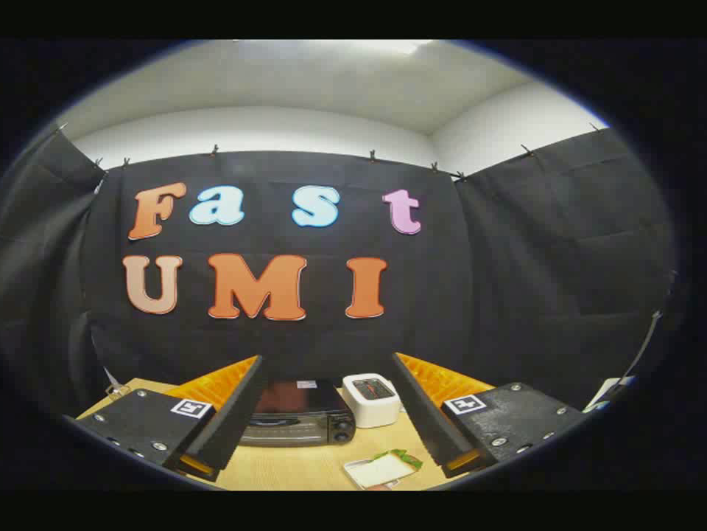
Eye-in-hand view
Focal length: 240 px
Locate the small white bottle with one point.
Small white bottle not found
Could you estimate how far the black toaster oven is from the camera? Measure in mm. Roughly is fine.
390 mm
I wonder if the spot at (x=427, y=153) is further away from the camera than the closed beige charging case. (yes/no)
No closed beige charging case in view
